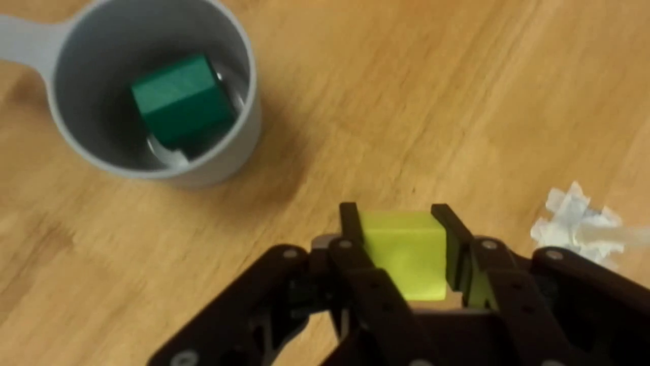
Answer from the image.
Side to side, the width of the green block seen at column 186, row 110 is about 40 millimetres.
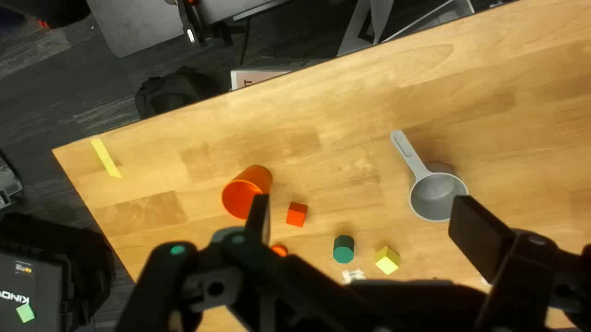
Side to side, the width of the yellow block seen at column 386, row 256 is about 45 millimetres.
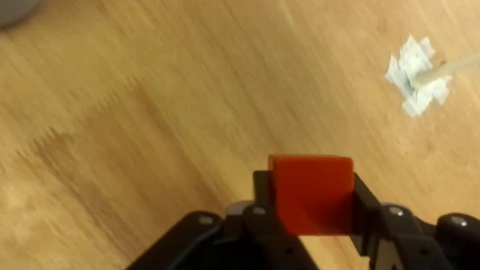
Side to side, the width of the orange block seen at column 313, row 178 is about 32 millimetres.
